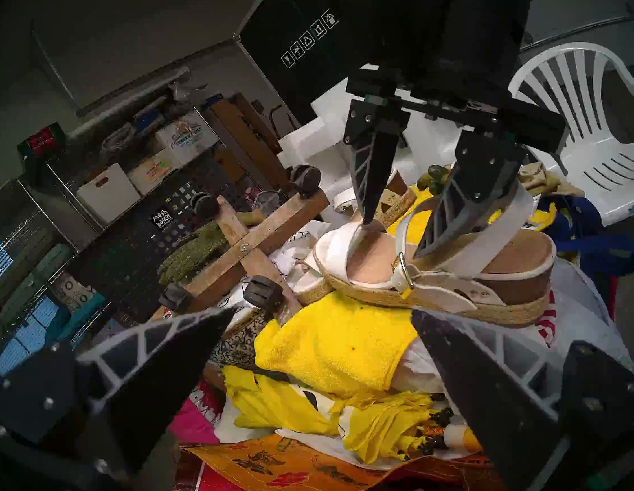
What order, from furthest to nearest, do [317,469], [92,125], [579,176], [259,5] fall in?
[92,125]
[259,5]
[579,176]
[317,469]

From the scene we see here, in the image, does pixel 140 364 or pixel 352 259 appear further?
pixel 352 259

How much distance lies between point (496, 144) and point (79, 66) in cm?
302.2

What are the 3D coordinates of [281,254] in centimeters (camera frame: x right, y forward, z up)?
(-6.0, 46.6, -1.6)

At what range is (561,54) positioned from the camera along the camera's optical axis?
74.2 centimetres

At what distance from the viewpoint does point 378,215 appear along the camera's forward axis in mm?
418

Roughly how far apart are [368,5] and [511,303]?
0.200m

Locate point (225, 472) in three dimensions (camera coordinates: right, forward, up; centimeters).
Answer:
(-8.5, 22.6, -21.2)

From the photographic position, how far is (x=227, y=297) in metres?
0.475

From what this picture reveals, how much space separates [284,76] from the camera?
141.8cm

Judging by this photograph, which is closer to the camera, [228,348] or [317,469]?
[317,469]

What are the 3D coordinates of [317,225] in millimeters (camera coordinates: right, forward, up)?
(1, 597, 43)

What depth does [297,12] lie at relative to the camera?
1.107m

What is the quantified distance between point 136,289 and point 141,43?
2747mm

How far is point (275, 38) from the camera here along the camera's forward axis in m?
1.269

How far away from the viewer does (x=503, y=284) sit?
0.176 meters

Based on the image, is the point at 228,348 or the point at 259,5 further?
the point at 259,5

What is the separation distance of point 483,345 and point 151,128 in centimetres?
247.4

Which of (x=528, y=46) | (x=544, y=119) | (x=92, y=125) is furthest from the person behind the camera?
(x=528, y=46)

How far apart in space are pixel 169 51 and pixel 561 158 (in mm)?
3173

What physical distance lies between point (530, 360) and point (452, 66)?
0.408 feet

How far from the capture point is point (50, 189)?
177.3 cm

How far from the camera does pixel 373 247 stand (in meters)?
0.312
